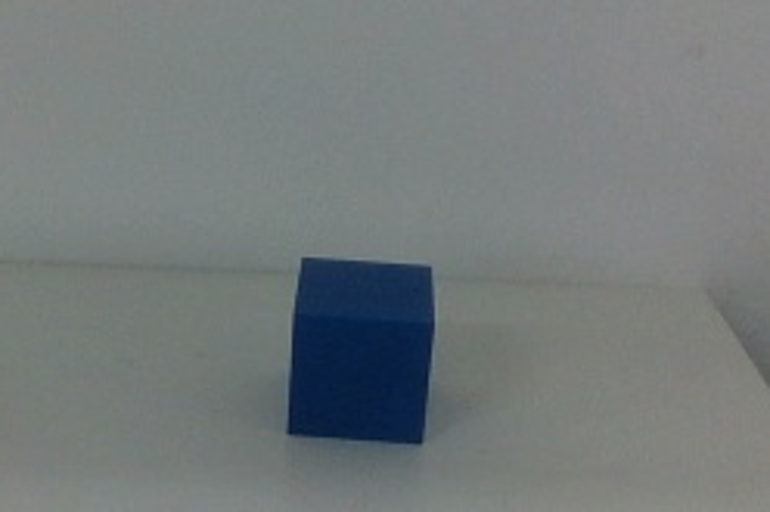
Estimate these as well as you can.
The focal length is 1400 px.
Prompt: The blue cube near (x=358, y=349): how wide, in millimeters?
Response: 49 mm.

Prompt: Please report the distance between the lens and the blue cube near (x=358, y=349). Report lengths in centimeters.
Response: 49.8 cm.

